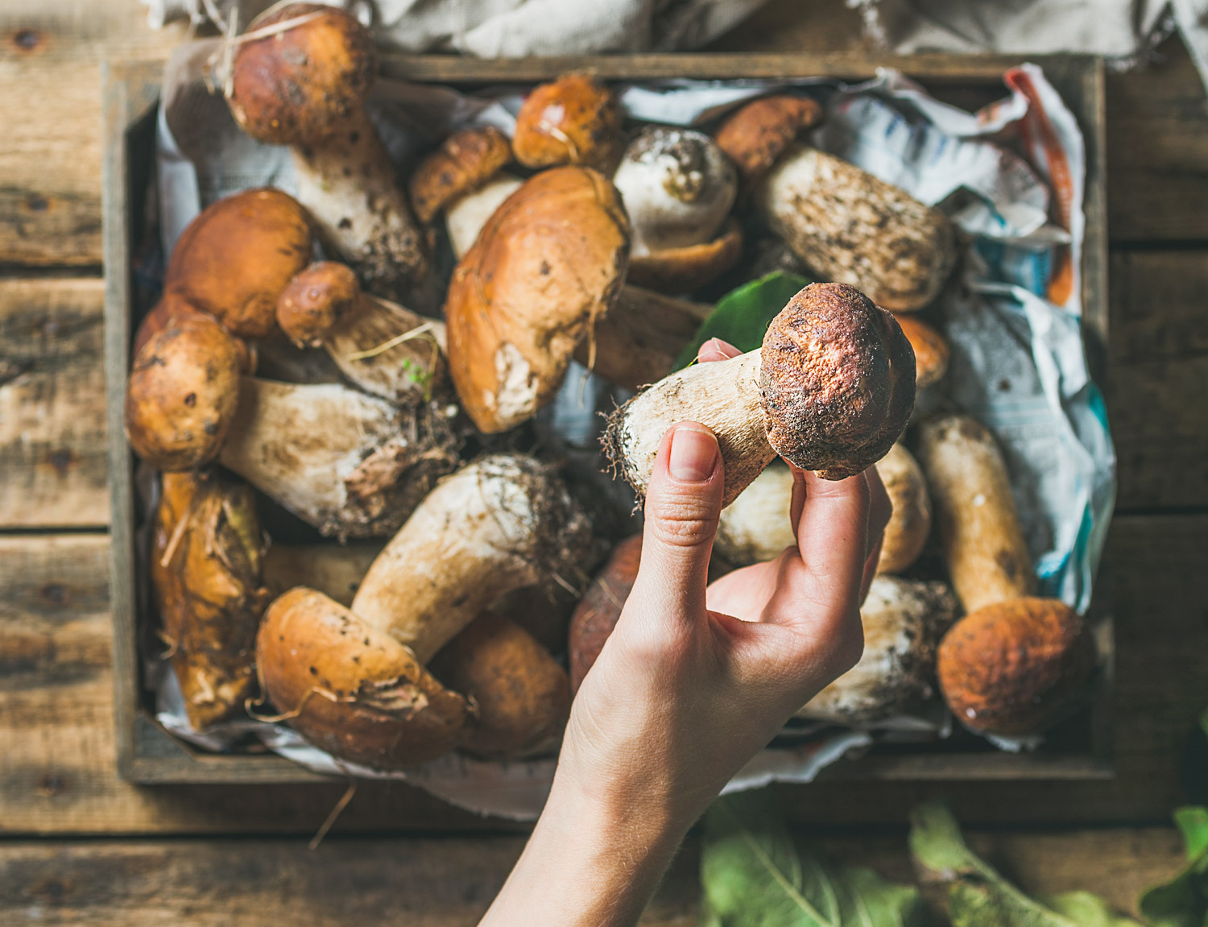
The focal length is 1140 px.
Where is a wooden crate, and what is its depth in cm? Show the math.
Position in the image: (118, 329)
Endpoints: (111, 415), (1104, 350)
Size in pixels = sqrt((1104 - 111)^2 + (415 - 350)^2) = 995 px
Physical size ≈ 53.2 cm
Depth = focal length * physical size / size in pixels = 1140 * 53.2 / 995 = 61.0 cm
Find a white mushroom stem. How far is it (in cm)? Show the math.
Position in the image: (470, 552)
Endpoints: (366, 622), (562, 486)
Size in pixels = sqrt((562 - 366)^2 + (622 - 486)^2) = 239 px
Physical size ≈ 11.6 cm
Depth = focal length * physical size / size in pixels = 1140 * 11.6 / 239 = 55.3 cm
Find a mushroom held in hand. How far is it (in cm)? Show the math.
Position in the image: (784, 394)
Endpoints: (606, 449), (912, 355)
Size in pixels = sqrt((912 - 606)^2 + (449 - 355)^2) = 320 px
Physical size ≈ 11.1 cm
Depth = focal length * physical size / size in pixels = 1140 * 11.1 / 320 = 39.5 cm
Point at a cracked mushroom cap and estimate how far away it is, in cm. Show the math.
Position in the image: (534, 292)
Endpoints: (473, 420), (589, 169)
Size in pixels = sqrt((589 - 473)^2 + (420 - 169)^2) = 277 px
Physical size ≈ 12.4 cm
Depth = focal length * physical size / size in pixels = 1140 * 12.4 / 277 = 51.0 cm
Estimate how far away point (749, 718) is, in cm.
43.9
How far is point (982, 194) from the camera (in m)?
0.619
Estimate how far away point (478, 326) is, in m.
0.520
